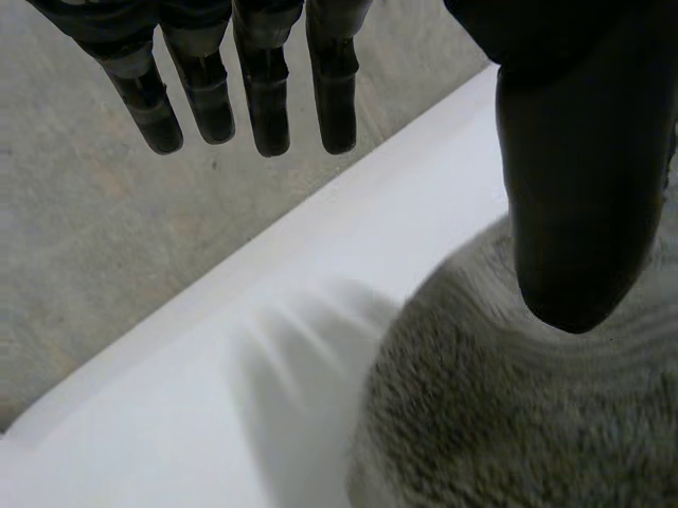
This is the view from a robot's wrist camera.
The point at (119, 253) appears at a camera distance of 471 millimetres.
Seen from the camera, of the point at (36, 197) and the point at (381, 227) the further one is the point at (36, 197).
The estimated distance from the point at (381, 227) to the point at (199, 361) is 185 millimetres.
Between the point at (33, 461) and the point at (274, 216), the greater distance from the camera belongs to the point at (274, 216).
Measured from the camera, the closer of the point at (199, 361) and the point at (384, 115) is the point at (199, 361).
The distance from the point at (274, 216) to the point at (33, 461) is 340 millimetres.
